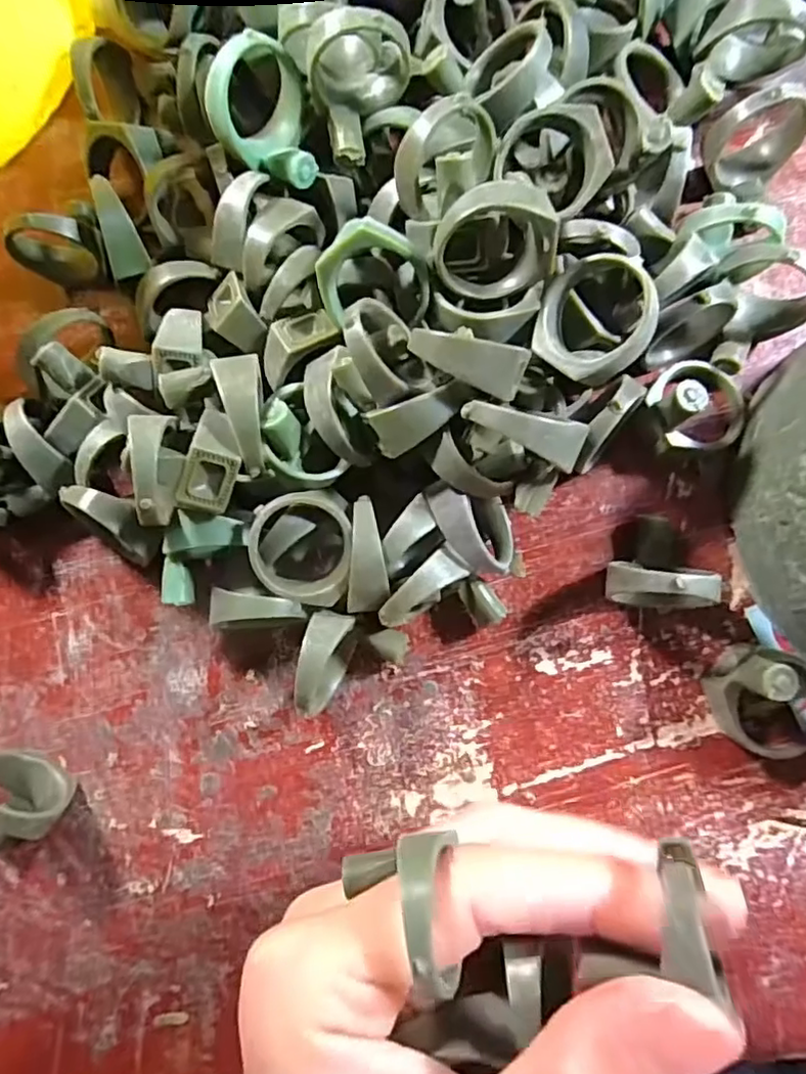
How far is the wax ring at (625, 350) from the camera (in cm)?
14.1
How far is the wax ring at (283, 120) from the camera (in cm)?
15.3
